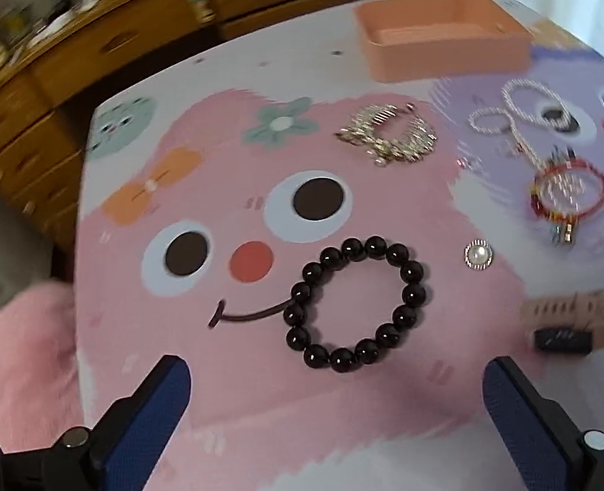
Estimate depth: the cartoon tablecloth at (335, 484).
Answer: 0.181 metres
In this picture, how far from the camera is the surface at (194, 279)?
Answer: 0.274 metres
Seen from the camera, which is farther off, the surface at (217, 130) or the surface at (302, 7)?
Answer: the surface at (302, 7)
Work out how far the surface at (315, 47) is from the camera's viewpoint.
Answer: 0.419 metres
